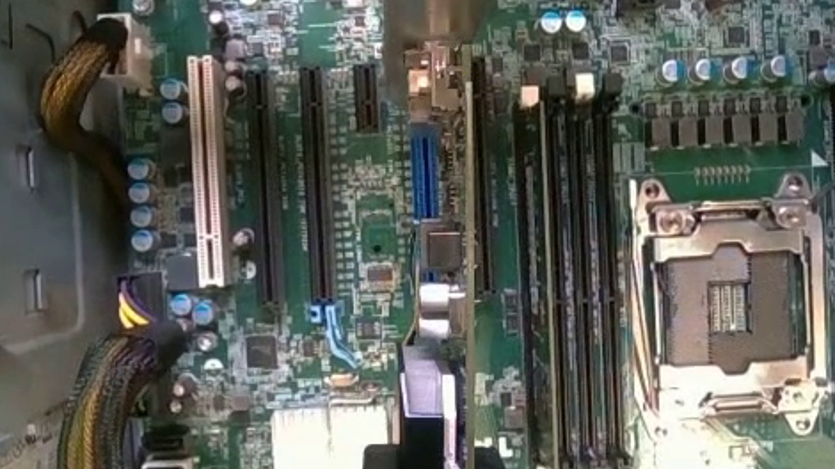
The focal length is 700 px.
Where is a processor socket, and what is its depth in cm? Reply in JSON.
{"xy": [727, 290], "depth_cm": 27.1}
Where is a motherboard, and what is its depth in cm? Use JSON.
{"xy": [691, 341], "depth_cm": 27.0}
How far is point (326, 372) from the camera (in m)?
0.27
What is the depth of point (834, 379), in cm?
27.2
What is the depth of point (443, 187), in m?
0.27
